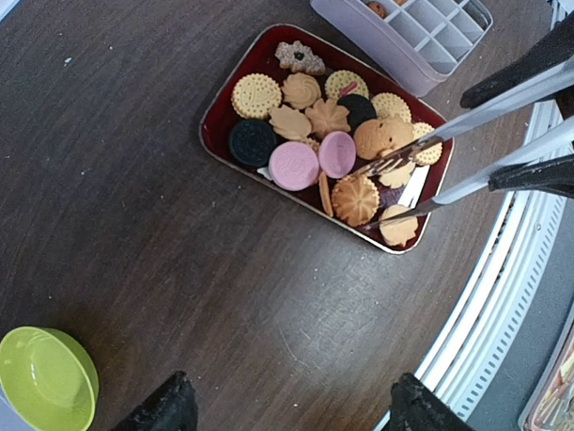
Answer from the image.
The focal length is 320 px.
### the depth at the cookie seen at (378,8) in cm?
29.2

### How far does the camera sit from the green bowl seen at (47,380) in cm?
22.9

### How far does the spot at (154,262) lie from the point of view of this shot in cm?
27.4

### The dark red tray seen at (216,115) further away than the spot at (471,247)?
no

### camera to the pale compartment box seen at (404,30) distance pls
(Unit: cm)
30.1

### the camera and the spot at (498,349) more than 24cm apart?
yes

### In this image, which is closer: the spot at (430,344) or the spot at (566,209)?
spot at (430,344)

